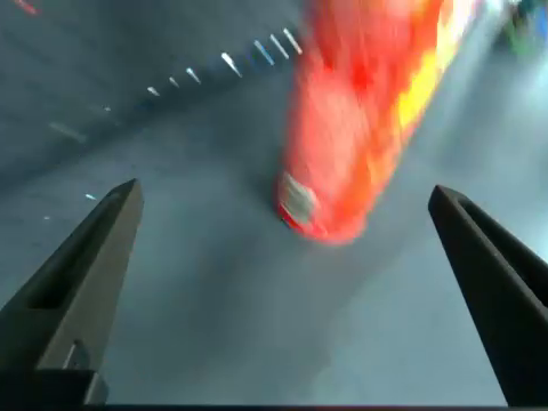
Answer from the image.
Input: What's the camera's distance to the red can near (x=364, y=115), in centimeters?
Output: 19.1
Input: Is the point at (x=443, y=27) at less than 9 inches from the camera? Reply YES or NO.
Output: YES
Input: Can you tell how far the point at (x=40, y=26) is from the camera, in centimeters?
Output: 18.4
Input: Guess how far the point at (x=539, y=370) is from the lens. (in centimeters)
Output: 7.9
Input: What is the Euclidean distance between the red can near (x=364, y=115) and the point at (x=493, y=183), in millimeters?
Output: 207
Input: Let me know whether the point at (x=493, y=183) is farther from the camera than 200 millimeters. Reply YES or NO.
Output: YES
